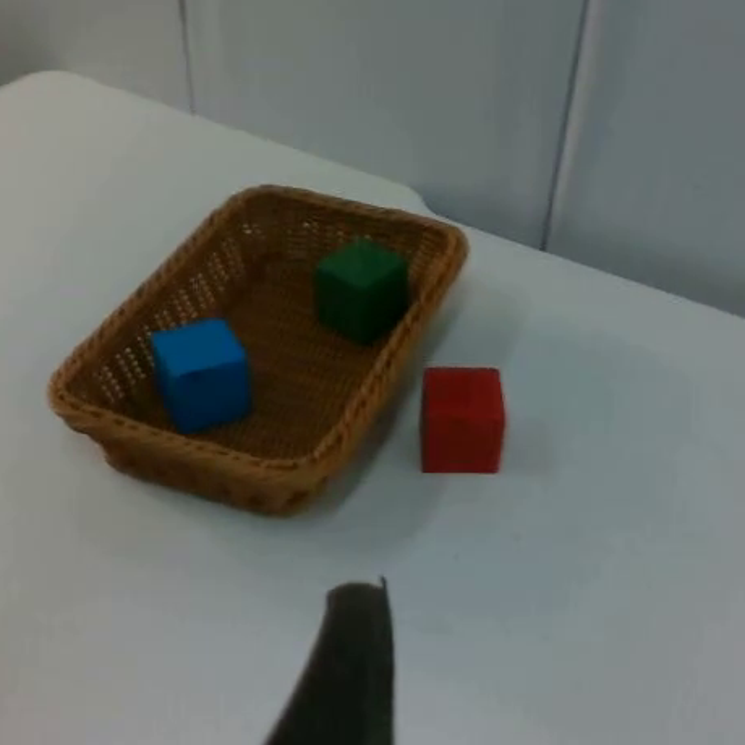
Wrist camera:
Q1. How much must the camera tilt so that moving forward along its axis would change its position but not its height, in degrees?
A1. 40°

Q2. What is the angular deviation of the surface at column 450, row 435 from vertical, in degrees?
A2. 2°

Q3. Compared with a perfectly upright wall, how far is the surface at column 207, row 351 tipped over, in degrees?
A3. 89°

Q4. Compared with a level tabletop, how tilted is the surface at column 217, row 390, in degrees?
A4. 89°

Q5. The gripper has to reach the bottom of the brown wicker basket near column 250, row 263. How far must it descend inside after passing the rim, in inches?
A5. 2.2 in

